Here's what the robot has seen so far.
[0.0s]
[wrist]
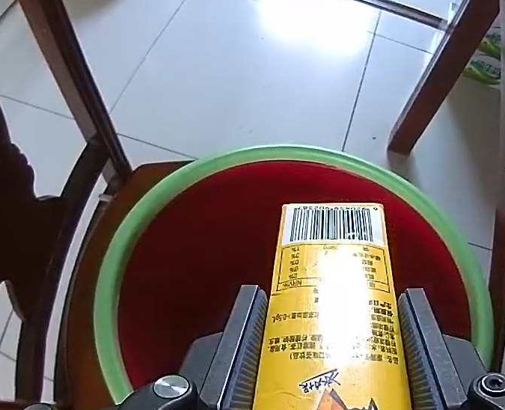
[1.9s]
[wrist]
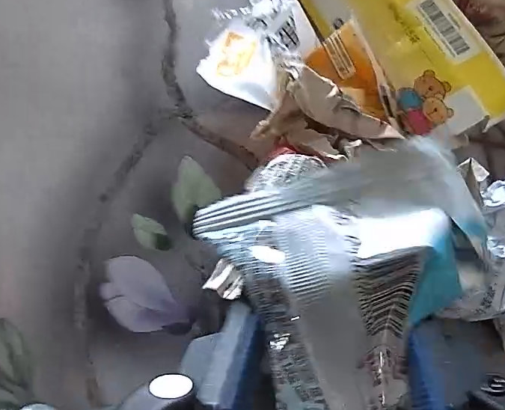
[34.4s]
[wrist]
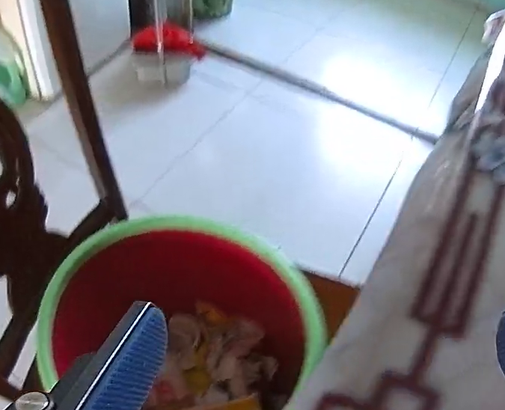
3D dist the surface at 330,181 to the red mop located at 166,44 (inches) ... 29
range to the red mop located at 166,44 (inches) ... 59
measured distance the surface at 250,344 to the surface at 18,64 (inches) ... 55
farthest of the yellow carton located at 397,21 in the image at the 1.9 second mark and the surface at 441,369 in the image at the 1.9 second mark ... yellow carton located at 397,21 in the image at the 1.9 second mark
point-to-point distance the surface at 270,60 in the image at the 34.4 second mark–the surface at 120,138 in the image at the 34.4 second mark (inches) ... 26
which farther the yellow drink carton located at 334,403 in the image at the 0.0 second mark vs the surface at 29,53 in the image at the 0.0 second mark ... surface at 29,53 in the image at the 0.0 second mark
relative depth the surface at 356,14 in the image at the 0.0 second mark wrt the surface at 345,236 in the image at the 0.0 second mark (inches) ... 46
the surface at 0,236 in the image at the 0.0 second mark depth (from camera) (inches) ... 14
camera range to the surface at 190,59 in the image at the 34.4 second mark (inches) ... 61
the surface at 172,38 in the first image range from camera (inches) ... 48
